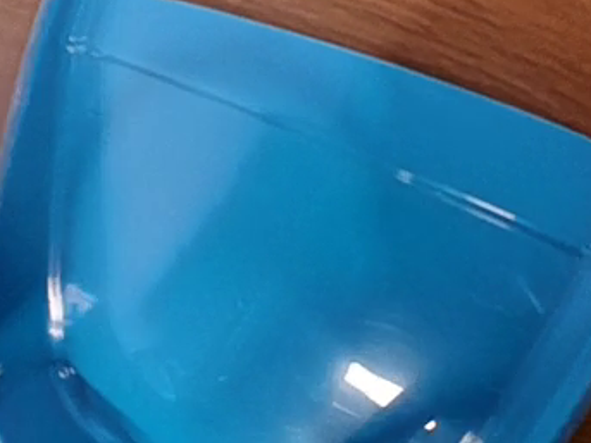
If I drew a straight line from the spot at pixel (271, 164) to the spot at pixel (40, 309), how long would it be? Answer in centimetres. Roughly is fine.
8 centimetres.
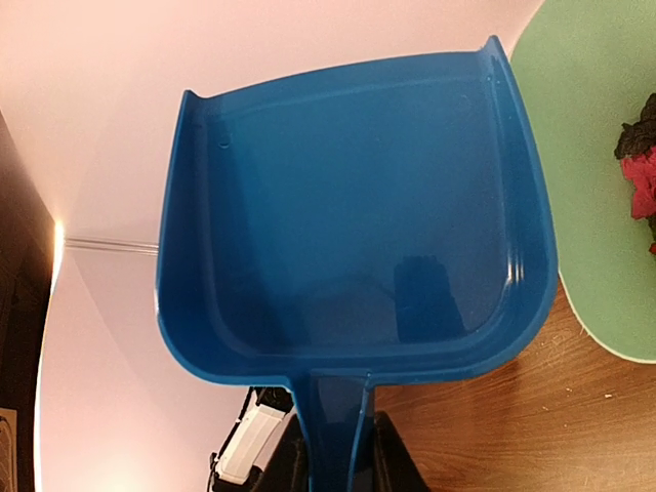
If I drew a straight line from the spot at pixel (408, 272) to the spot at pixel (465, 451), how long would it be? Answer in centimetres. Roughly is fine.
57 centimetres.
